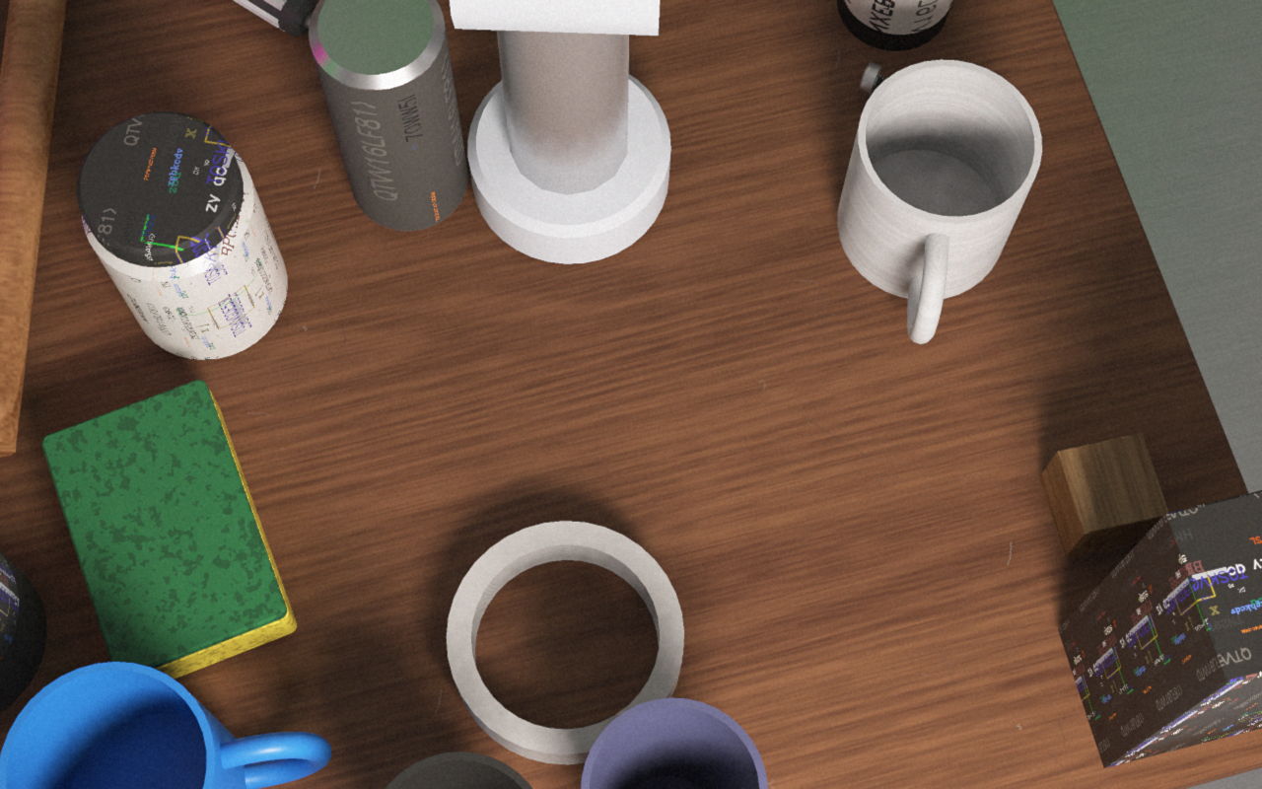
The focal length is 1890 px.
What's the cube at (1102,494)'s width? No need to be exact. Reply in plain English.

Around 2 inches, I'd say.

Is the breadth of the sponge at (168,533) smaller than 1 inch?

No

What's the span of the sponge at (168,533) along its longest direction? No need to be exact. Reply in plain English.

close to 4 inches

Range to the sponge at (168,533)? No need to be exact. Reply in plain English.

30 inches, roughly.

